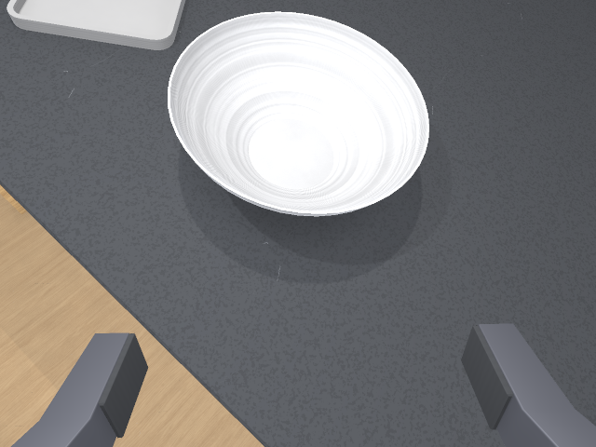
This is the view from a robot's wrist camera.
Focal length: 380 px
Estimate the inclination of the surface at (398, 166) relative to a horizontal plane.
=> Approximately 54°
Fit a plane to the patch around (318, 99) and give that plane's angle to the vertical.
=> Approximately 49°
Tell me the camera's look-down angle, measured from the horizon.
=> Approximately 62°
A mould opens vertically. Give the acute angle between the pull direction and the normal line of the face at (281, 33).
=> Approximately 59°
